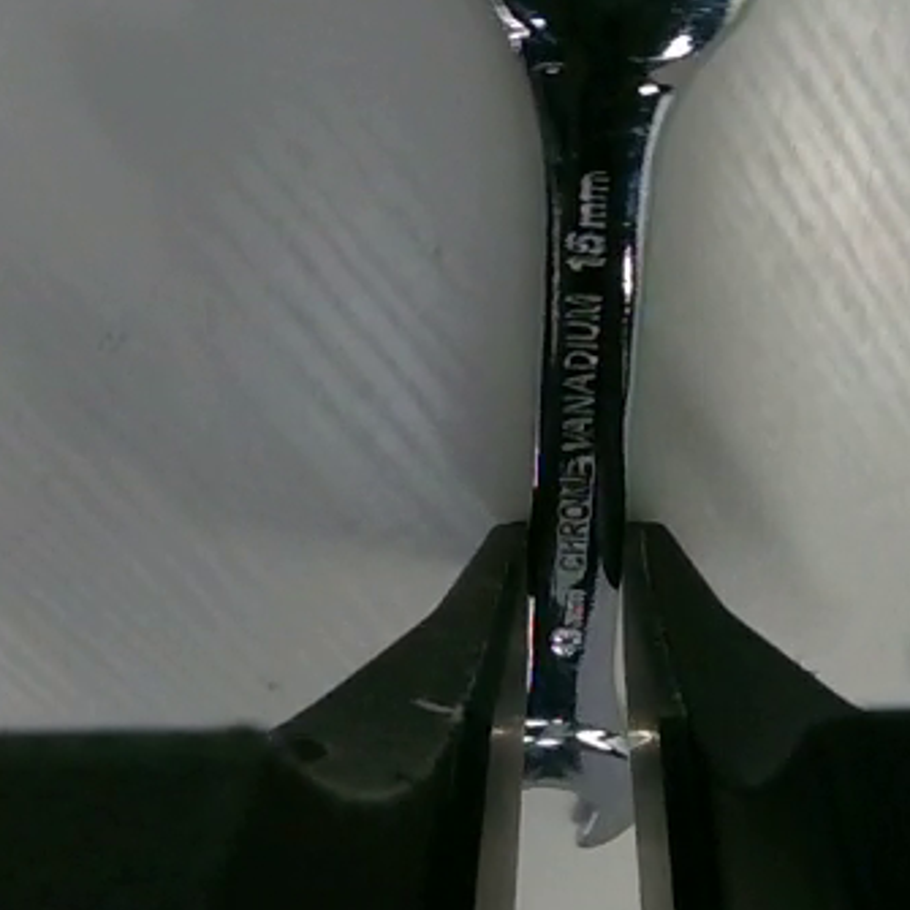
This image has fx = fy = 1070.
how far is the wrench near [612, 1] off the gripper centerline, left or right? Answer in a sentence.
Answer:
The lateral shift required before the jaws line up with the wrench near [612, 1] is 0.5 cm to the right.
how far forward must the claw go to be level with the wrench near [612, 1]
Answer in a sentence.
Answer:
The remaining forward travel before the fingers are even with the wrench near [612, 1] is 1.3 cm.
